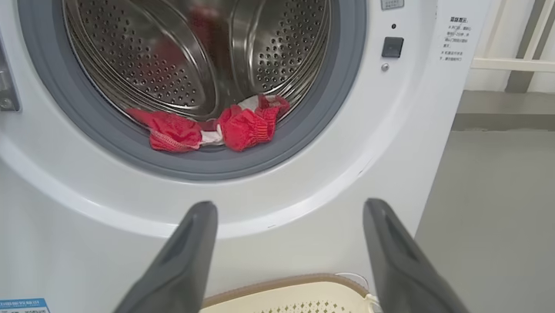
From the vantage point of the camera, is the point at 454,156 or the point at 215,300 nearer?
the point at 215,300

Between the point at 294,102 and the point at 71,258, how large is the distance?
347mm

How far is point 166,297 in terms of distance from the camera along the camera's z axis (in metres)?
0.077

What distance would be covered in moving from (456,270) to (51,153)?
781mm

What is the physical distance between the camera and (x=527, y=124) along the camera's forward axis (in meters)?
1.501

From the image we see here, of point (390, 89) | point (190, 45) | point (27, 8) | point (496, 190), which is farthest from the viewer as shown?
point (496, 190)

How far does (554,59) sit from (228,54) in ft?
5.100

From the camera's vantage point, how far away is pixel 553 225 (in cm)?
95.3

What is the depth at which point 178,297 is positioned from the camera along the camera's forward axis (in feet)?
0.264

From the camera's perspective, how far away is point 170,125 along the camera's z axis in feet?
1.599

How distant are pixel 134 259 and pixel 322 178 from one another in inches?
10.59

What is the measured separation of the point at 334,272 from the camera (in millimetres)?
568

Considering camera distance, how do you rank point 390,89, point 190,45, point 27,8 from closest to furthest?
1. point 27,8
2. point 390,89
3. point 190,45

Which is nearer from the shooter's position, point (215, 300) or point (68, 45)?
point (68, 45)

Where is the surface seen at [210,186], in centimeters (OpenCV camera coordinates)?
(-8.5, 4.0, 47.9)

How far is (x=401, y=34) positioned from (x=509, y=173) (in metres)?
0.994

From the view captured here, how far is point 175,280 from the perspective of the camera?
7.9cm

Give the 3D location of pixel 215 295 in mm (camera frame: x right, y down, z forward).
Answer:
(-86, 194, 511)

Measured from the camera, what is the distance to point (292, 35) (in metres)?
0.762

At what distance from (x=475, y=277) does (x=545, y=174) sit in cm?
65.4

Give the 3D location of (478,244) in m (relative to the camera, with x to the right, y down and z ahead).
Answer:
(0.483, 0.212, 0.871)

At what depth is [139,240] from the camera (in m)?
0.473

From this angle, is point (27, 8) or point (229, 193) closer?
point (27, 8)
